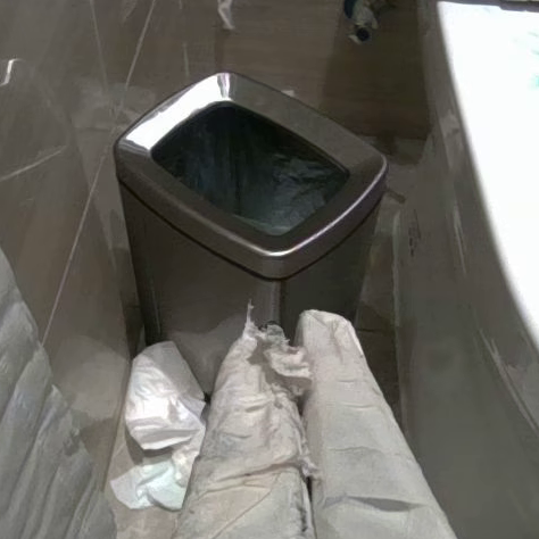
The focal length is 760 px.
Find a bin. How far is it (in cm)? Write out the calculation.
Location: (249, 181)
Opposite edges: (136, 272), (373, 149)
Apparent span = √((373 − 136)² + (272 − 149)²) = 267 px
Real span ≈ 26.9 cm
Distance from the camera = focal length × real span / apparent span = 760 × 26.9 / 267 = 76.6 cm
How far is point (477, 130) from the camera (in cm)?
52.7
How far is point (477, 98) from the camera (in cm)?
54.5
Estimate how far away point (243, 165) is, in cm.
79.7
